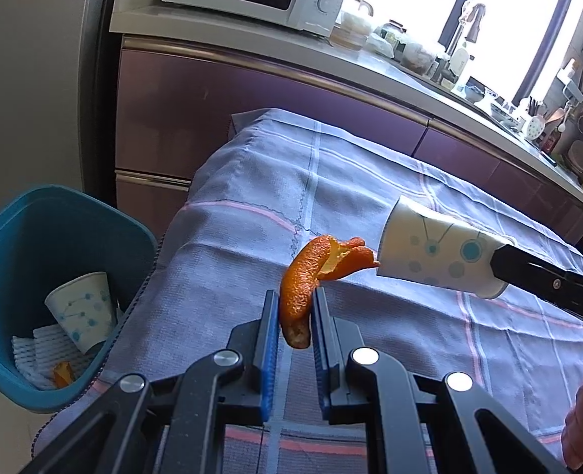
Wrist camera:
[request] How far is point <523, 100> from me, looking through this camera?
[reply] Estimated at 129.6 centimeters.
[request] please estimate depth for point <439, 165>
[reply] I'd estimate 76.2 centimeters.
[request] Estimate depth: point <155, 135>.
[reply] It's roughly 59.9 centimeters from the lens.
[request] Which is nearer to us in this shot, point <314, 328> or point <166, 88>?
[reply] I'd say point <314, 328>.
